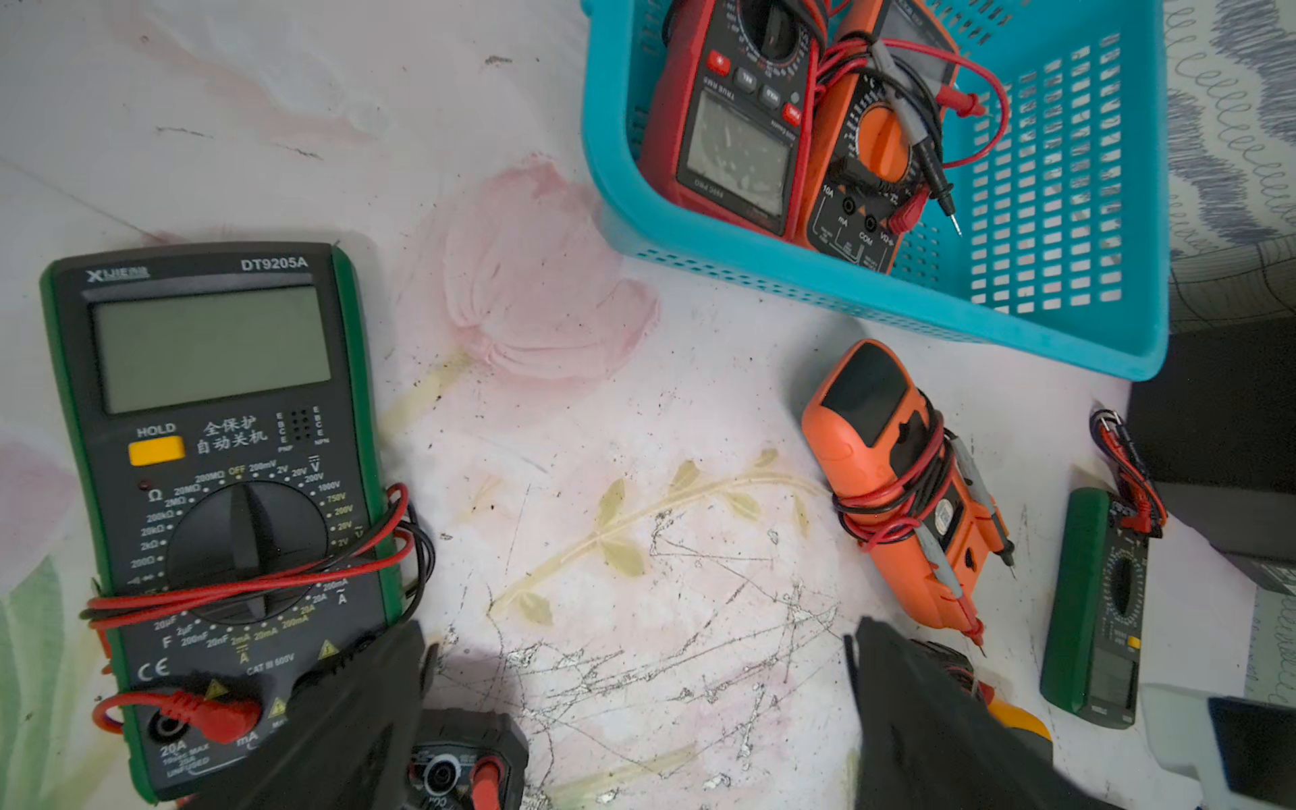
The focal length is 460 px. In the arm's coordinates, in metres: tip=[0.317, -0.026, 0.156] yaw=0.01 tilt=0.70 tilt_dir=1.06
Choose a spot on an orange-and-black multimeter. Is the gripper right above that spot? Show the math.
Orange-and-black multimeter: at (869, 141)
Where the gripper would land: (529, 539)
Error right in the picture ≈ 0.180 m
Error up in the picture ≈ 0.208 m
Picture right, in the arm's axes = (cos(yaw), sin(yaw)) = (cos(0.01), sin(0.01)) = (1.000, 0.010)
Picture up, in the arm's axes = (-sin(yaw), cos(yaw)) = (-0.010, 1.000)
Move = error right · picture right + error up · picture up = 0.180 · (1.000, 0.010) + 0.208 · (-0.010, 1.000) = (0.178, 0.210) m
Goal = tip + move = (0.317, -0.026) + (0.178, 0.210) = (0.495, 0.184) m
Distance to move = √(0.178² + 0.210²) = 0.275 m
Lined up (within 0.02 m)? 0.275 ≥ 0.02, so no
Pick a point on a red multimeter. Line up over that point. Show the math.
Red multimeter: at (729, 119)
Where the gripper would land: (529, 539)
Error right in the picture ≈ 0.077 m
Error up in the picture ≈ 0.186 m
Picture right, in the arm's axes = (cos(yaw), sin(yaw)) = (cos(0.01), sin(0.01)) = (1.000, 0.010)
Picture up, in the arm's axes = (-sin(yaw), cos(yaw)) = (-0.010, 1.000)
Move = error right · picture right + error up · picture up = 0.077 · (1.000, 0.010) + 0.186 · (-0.010, 1.000) = (0.075, 0.187) m
Goal = tip + move = (0.317, -0.026) + (0.075, 0.187) = (0.392, 0.161) m
Distance to move = √(0.075² + 0.187²) = 0.201 m
Lined up already (within 0.02 m)? 0.201 ≥ 0.02, so no
